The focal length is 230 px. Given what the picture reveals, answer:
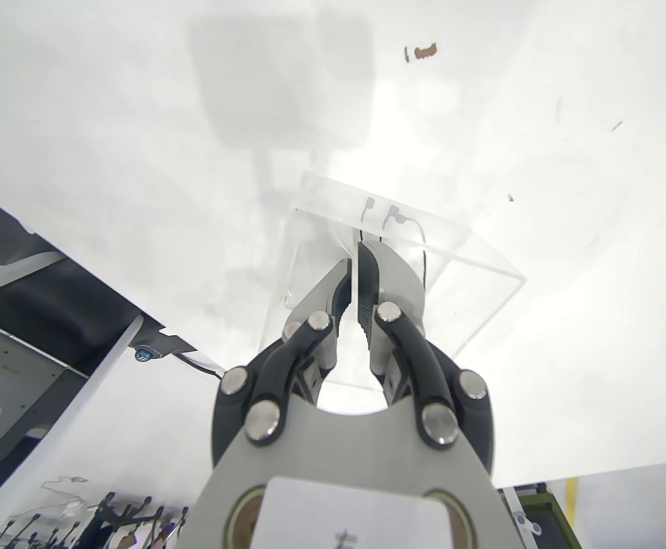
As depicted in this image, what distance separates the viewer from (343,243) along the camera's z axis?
13.2 cm

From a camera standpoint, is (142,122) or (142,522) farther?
(142,522)

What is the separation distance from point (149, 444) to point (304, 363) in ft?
8.090

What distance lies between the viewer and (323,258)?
137 millimetres

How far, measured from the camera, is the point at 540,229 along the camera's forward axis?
126 millimetres

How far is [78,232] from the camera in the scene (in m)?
0.129

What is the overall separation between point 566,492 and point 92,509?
14.272 feet

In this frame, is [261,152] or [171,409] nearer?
[261,152]

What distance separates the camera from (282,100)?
0.316 feet

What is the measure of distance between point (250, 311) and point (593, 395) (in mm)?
307

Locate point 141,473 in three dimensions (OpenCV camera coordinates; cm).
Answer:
(-175.0, 179.6, 190.7)

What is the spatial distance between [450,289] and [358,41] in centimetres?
13.4

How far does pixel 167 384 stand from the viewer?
4.139 ft

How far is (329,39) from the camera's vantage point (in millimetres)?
87

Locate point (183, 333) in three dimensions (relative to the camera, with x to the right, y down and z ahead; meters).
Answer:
(-0.126, 0.057, 0.173)

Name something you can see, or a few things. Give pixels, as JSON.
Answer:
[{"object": "clear block", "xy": [469, 260]}]

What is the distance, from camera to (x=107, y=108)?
9.8 centimetres

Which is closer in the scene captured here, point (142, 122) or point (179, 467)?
point (142, 122)
